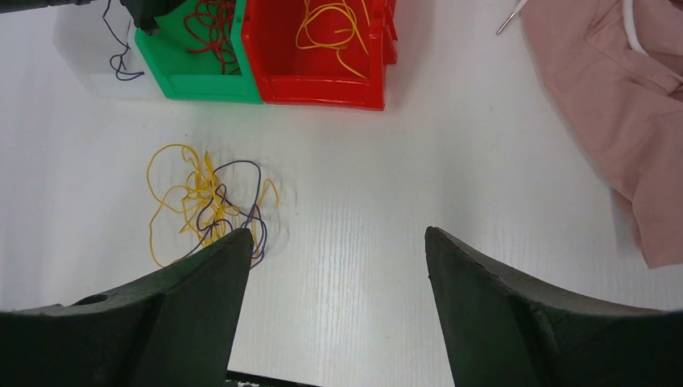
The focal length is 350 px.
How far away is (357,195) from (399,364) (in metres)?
0.154

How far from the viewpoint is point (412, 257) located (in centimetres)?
30.7

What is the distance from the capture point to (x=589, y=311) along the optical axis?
0.198ft

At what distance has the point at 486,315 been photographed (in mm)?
87

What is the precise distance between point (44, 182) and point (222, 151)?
0.290 m

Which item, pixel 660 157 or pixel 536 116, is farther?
pixel 536 116

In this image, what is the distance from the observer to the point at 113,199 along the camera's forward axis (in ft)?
1.406

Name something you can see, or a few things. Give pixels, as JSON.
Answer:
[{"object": "clear bin", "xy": [88, 48]}]

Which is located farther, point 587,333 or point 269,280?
point 269,280

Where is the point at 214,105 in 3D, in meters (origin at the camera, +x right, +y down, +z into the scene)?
(-0.141, -0.101, 0.391)

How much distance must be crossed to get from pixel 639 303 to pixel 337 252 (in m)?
0.236

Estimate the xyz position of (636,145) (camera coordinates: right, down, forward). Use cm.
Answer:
(20.4, -3.4, 23.7)

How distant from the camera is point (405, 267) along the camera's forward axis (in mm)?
309

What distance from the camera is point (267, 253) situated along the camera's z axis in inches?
13.90

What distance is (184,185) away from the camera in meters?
0.394

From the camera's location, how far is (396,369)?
304 millimetres

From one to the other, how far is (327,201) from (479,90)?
16.9 centimetres

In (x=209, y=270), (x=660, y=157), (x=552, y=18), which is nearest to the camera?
(x=209, y=270)
